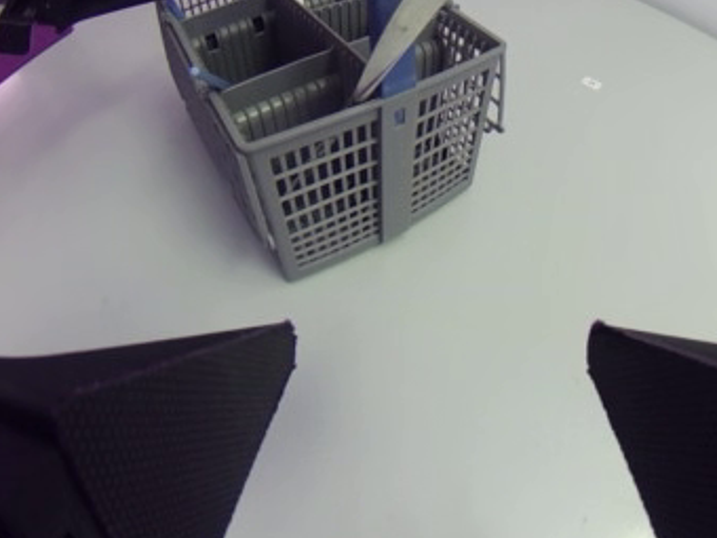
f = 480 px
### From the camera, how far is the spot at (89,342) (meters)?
0.28 meters

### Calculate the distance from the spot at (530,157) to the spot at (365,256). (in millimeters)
151 millimeters

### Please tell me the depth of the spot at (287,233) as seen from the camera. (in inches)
10 inches

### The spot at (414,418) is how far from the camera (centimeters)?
24 centimeters

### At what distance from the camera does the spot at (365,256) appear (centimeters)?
30 centimeters

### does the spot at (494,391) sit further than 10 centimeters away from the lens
yes

